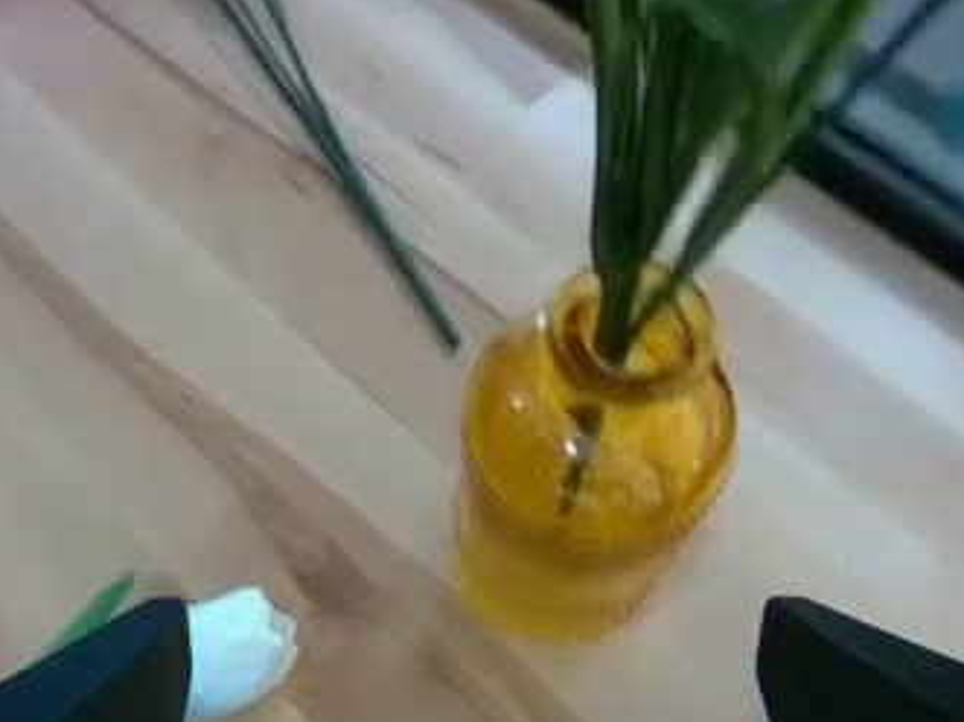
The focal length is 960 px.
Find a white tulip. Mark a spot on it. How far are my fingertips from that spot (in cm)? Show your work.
Where the fingertips would meet: pixel (516, 661), depth ≈ 10.9 cm
White tulip: pixel (243, 636), depth ≈ 26.8 cm
Forward = object depth − fingertip depth = 26.8 − 10.9 = 15.9 cm
Right of the fingertips ≈ -6.1 cm
Down from the fingertips ≈ 2.0 cm
Straight-line distance = √(forward² + right² + down²) = √(15.9² + (-6.1)² + 2.0²) = 17.1 cm
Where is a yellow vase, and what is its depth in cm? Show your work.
Position in the image: (598, 438)
Edges: (463, 448), (728, 470)
Size in the image = √((728 − 463)² + (470 − 448)²) = 266 px
Real size ≈ 6.1 cm
Distance = focal length × real size / size in the image = 960 × 6.1 / 266 = 22.0 cm
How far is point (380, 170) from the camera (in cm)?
37.2
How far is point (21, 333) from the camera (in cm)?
34.2
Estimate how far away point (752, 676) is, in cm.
29.2
